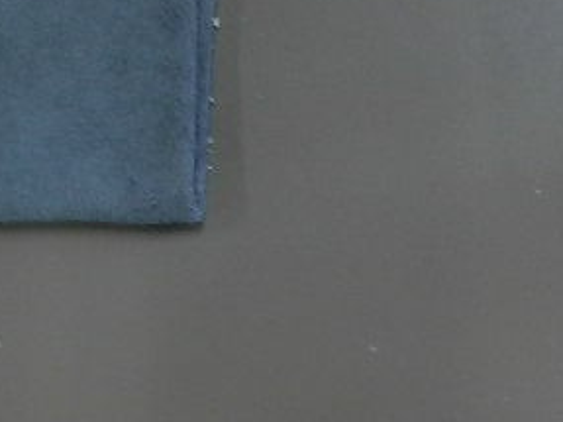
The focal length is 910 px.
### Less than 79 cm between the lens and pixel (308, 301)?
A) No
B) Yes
B

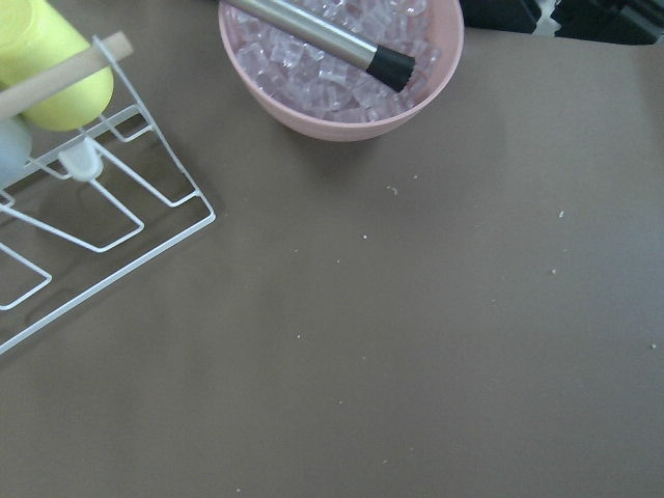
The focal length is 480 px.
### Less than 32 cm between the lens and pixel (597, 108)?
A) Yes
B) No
B

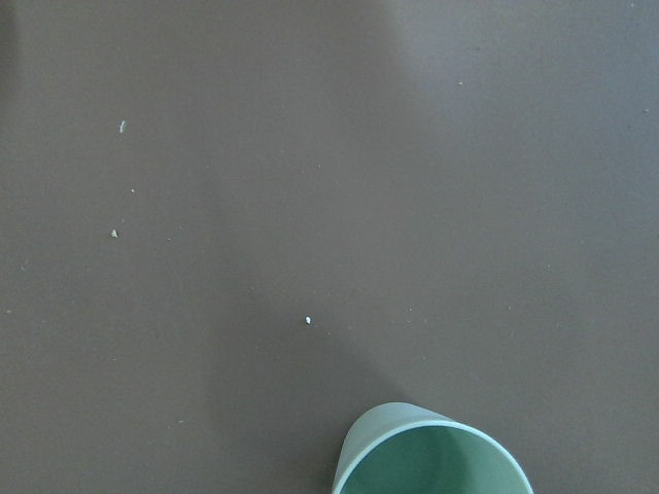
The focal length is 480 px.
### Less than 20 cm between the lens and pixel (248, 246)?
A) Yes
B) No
B

